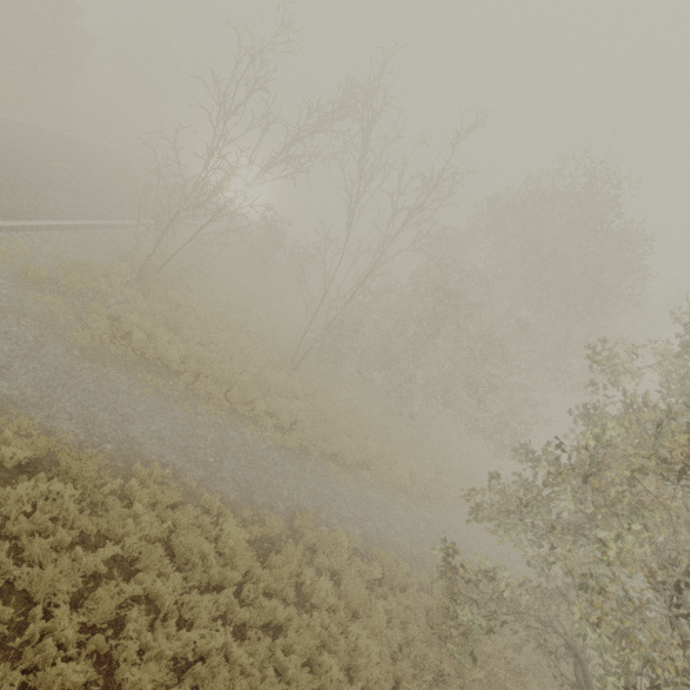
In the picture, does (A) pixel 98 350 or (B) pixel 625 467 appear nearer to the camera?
(B) pixel 625 467

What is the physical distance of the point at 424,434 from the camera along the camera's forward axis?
22.1m

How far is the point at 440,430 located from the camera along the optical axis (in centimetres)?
2546

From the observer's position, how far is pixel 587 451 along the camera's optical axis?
639 cm

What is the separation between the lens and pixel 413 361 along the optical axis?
70.9 ft

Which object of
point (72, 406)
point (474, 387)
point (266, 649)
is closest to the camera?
point (266, 649)

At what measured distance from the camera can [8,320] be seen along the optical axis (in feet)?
30.9

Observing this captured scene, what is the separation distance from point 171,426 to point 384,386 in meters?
12.5

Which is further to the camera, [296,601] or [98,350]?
[98,350]

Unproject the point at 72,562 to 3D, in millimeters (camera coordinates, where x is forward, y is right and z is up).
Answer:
(6409, -4272, -3412)

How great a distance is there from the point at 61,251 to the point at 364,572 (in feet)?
42.7

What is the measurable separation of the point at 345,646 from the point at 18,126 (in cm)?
2368

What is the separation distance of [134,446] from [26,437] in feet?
6.92

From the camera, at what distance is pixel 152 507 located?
27.0 ft

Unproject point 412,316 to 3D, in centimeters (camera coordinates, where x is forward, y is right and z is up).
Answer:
(2094, 307, 128)

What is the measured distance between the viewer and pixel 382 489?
15.7 m

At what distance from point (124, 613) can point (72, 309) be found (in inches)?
322

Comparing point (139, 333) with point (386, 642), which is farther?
point (139, 333)

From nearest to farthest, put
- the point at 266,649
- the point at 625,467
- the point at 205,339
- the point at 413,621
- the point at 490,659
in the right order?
the point at 625,467 → the point at 266,649 → the point at 413,621 → the point at 490,659 → the point at 205,339

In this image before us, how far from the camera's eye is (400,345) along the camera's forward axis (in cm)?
2104

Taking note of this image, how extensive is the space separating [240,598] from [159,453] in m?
3.60

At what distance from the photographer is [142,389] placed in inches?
433

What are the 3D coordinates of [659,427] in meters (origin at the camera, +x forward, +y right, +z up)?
(5.68, 3.83, -1.04)
